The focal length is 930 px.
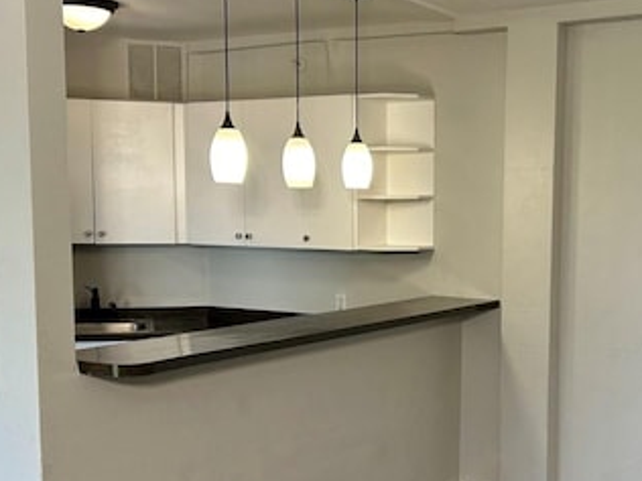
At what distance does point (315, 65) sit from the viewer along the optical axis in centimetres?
500

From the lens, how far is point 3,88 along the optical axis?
106 inches

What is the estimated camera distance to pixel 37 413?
2.66 m

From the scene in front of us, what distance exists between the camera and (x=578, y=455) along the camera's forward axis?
4.28 metres

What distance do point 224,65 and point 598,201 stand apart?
88.9 inches

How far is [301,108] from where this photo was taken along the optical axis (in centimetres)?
476

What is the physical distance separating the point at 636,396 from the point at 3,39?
2966 millimetres

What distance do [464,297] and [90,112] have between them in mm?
2173

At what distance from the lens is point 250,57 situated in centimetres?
522

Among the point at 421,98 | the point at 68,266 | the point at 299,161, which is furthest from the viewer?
the point at 421,98

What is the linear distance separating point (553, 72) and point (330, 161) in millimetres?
1172

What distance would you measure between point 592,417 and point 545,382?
281 mm

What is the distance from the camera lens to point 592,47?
4.19 metres

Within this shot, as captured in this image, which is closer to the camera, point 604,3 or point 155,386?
point 155,386

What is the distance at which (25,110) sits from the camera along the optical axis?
2660 mm

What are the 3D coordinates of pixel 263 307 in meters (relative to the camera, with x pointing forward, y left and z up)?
(5.30, 0.32, -0.38)

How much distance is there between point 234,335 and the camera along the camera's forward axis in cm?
339

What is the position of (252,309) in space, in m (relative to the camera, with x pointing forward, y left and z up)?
(5.34, 0.38, -0.39)

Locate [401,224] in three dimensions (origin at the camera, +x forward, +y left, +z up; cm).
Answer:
(478, -41, 8)

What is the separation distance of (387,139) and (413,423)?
1.44 metres

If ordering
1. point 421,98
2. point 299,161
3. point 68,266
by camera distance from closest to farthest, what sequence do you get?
point 68,266
point 299,161
point 421,98

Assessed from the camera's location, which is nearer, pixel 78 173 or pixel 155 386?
pixel 155 386
